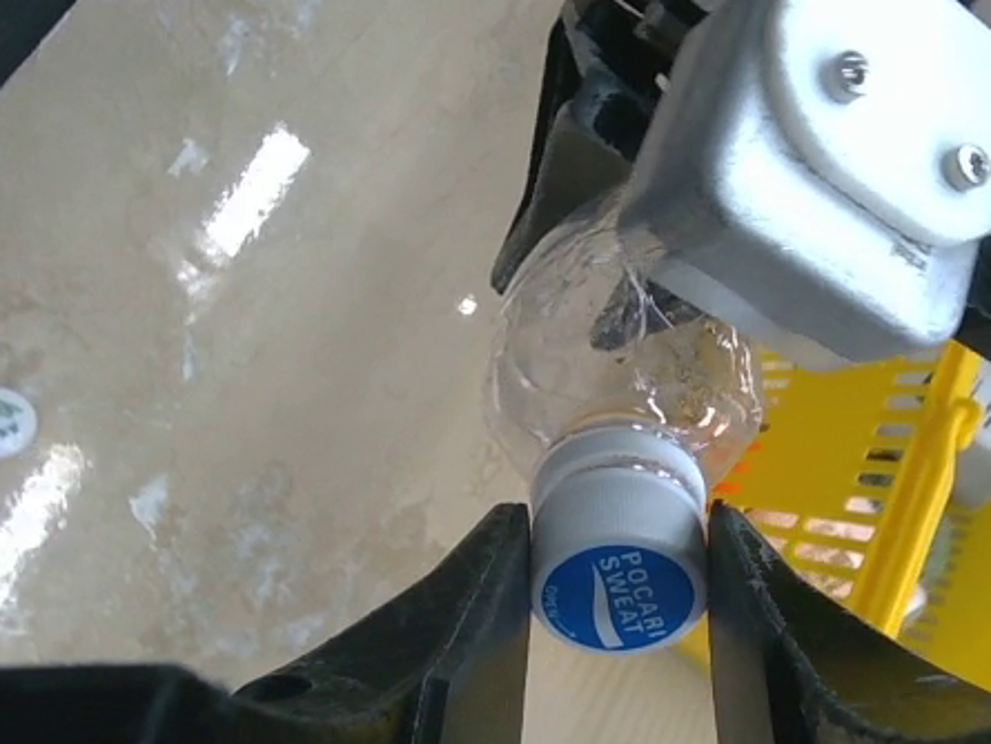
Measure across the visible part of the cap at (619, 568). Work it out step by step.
Physical span ≈ 3.8 cm
Edge pixels: (619, 426), (619, 651)
Span in pixels = 651 − 426 = 225 px
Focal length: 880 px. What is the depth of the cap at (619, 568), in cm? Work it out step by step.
Distance from the camera = focal length × physical span ÷ span in pixels = 880 × 3.8 ÷ 225 = 14.9 cm
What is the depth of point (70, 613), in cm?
37.9
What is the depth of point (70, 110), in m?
0.374
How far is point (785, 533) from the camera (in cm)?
46.9
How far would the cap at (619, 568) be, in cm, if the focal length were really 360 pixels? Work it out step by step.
Distance from the camera = focal length × physical span ÷ span in pixels = 360 × 3.8 ÷ 225 = 6.1 cm
